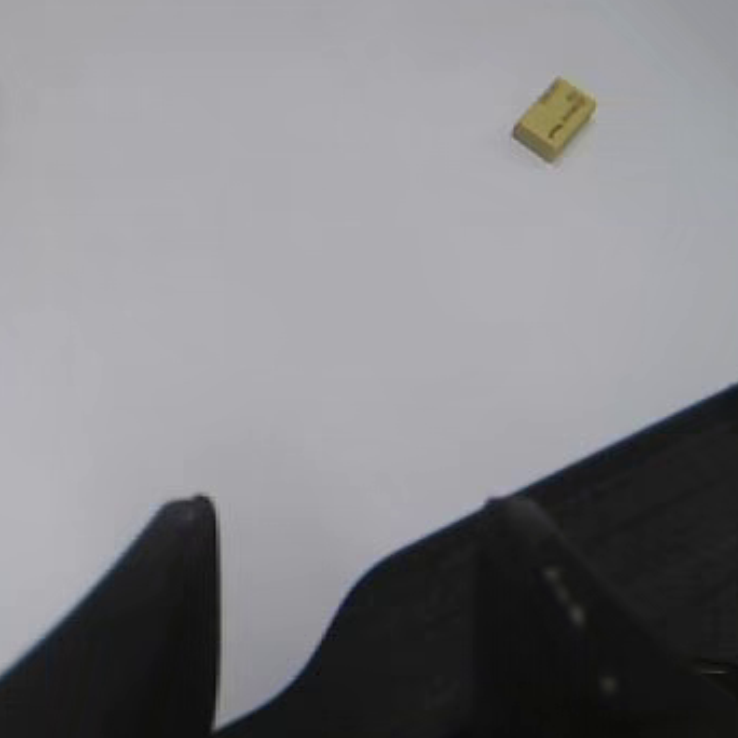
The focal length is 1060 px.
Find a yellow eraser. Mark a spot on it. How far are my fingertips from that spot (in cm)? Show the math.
Where the fingertips would meet: pixel (342, 573), depth ~ 12.0 cm
Yellow eraser: pixel (564, 108), depth ~ 44.9 cm
Forward = object depth - fingertip depth = 44.9 - 12.0 = 32.9 cm
Right of the fingertips ~ 10.0 cm
Down from the fingertips ~ -11.0 cm
Total distance = sqrt(forward**2 + right**2 + down**2) = sqrt(32.9**2 + 10.0**2 + (-11.0)**2) = 36.1 cm
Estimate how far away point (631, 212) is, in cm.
44.4
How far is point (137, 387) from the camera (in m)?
0.389
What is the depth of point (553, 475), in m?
0.391
